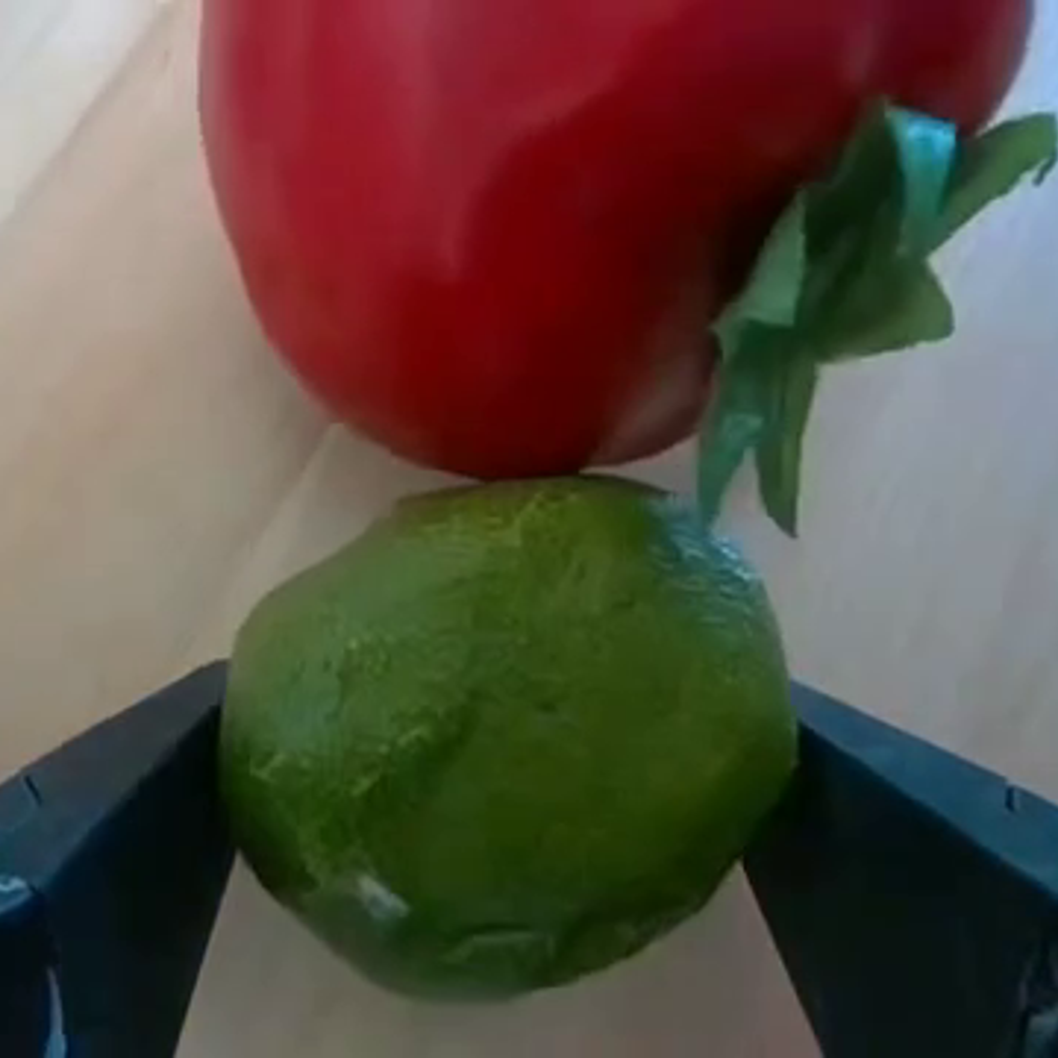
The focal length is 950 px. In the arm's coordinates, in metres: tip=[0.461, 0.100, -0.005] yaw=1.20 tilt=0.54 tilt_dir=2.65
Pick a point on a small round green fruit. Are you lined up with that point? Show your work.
Small round green fruit: pixel (504, 736)
Going straight down, the gripper lands at: (487, 705)
Gap right in the image: about -0.004 m
Gap up in the image: about -0.003 m
Image right, in the arm's axes = (cos(yaw), sin(yaw)) = (cos(1.20), sin(1.20)) = (0.362, 0.932)
Image up, in the arm's axes = (-sin(yaw), cos(yaw)) = (-0.932, 0.362)
Move = gap right * image right + gap up * image up = -0.004 * (0.362, 0.932) + (-0.003) * (-0.932, 0.362) = (0.001, -0.005) m
New position = tip + move = (0.461, 0.100) + (0.001, -0.005) = (0.462, 0.095) m
Distance to move = sqrt(0.001^2 + (-0.005)^2) = 0.005 m
Lined up (within 0.02 m)? 0.005 < 0.02, so yes
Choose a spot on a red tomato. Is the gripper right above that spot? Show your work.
Red tomato: pixel (598, 210)
Going straight down, the gripper lands at: (487, 705)
Gap right in the image: about 0.001 m
Gap up in the image: about 0.035 m
Image right, in the arm's axes = (cos(yaw), sin(yaw)) = (cos(1.20), sin(1.20)) = (0.362, 0.932)
Image up, in the arm's axes = (-sin(yaw), cos(yaw)) = (-0.932, 0.362)
Move = gap right * image right + gap up * image up = 0.001 * (0.362, 0.932) + 0.035 * (-0.932, 0.362) = (-0.032, 0.014) m
New position = tip + move = (0.461, 0.100) + (-0.032, 0.014) = (0.429, 0.114) m
Distance to move = sqrt((-0.032)^2 + 0.014^2) = 0.035 m
Lined up (within 0.02 m)? 0.035 >= 0.02, so no
